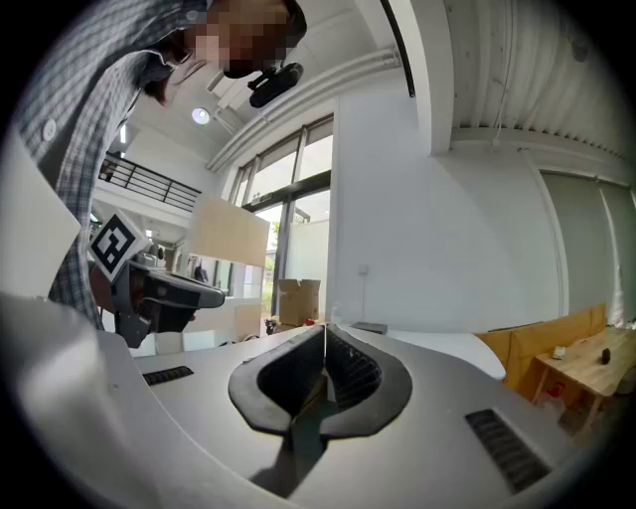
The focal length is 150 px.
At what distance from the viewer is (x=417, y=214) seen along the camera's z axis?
1190 millimetres

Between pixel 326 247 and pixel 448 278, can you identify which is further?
pixel 326 247

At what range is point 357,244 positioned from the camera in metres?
1.437

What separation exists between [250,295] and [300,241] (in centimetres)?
105.6

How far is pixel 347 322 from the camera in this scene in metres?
1.322

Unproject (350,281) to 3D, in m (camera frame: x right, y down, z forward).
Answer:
(0.244, 0.272, 1.398)

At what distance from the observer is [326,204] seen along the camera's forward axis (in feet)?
7.310

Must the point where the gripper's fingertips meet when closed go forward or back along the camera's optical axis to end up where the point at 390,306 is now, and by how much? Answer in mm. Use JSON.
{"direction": "forward", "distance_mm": 1059}

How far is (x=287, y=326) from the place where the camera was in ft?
4.208

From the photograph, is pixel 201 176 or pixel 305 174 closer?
pixel 305 174

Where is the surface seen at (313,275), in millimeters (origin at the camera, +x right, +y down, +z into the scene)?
(-150, 310, 2027)

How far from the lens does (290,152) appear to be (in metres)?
3.100

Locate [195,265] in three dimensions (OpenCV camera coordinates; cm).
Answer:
(-320.1, 31.7, 304.5)

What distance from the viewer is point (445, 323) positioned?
0.909m

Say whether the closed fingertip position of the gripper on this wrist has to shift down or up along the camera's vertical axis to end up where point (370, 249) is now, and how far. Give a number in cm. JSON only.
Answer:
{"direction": "up", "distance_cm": 9.1}

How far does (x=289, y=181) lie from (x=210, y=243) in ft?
6.685

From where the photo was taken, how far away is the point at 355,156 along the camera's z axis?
1.649m

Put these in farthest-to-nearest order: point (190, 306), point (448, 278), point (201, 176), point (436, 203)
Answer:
point (201, 176)
point (436, 203)
point (448, 278)
point (190, 306)

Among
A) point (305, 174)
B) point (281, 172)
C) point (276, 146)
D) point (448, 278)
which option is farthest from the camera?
point (276, 146)

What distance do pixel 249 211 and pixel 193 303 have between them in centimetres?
350.8

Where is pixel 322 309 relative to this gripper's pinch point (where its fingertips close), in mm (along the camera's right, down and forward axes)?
(-17, 598, 1562)

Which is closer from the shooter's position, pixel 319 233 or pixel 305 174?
pixel 319 233

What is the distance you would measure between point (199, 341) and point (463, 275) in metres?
2.978

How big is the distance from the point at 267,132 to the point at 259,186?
154.1cm

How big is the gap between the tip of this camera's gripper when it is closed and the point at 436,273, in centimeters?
129.3

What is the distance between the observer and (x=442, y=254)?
40.66 inches

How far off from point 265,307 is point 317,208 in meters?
1.856
